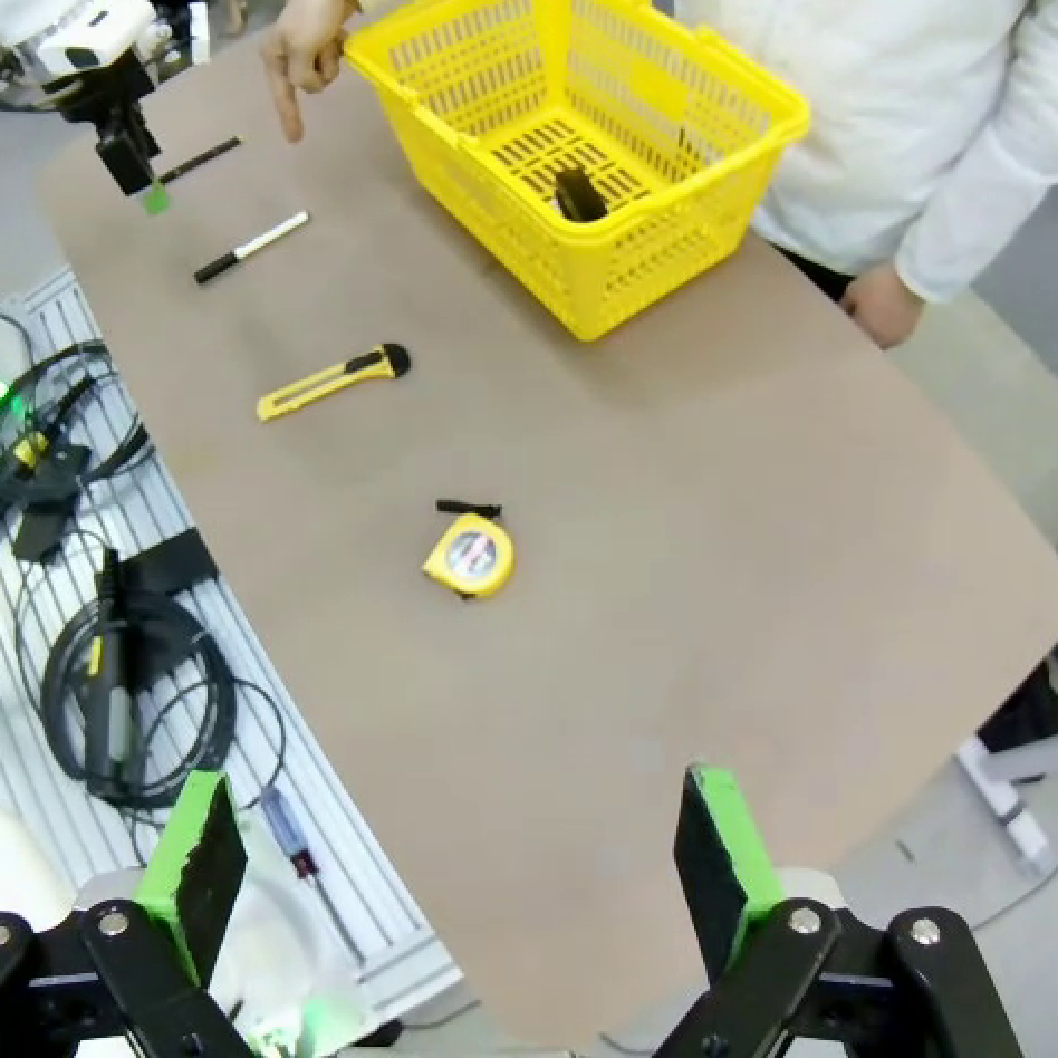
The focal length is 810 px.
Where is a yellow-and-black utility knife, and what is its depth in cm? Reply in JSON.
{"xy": [385, 364], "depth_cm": 70.6}
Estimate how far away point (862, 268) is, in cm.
73.4
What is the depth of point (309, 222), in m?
0.800
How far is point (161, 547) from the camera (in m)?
0.839
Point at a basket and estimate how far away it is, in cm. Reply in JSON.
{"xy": [507, 85], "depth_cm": 75.2}
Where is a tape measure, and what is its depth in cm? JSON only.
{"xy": [474, 556], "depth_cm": 61.6}
